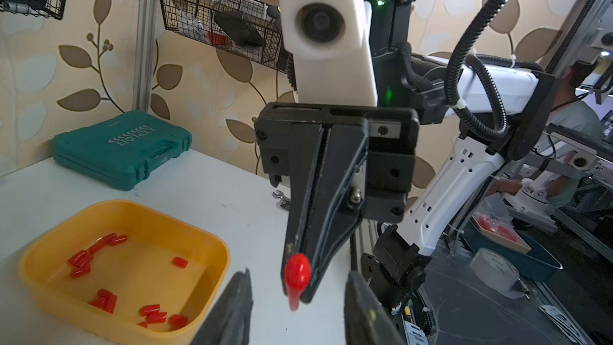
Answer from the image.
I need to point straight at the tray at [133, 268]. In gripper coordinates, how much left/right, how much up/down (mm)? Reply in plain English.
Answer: Shift 262 millimetres to the left and 270 millimetres down.
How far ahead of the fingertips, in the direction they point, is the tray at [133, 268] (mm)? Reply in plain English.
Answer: The tray at [133, 268]: 217 millimetres.
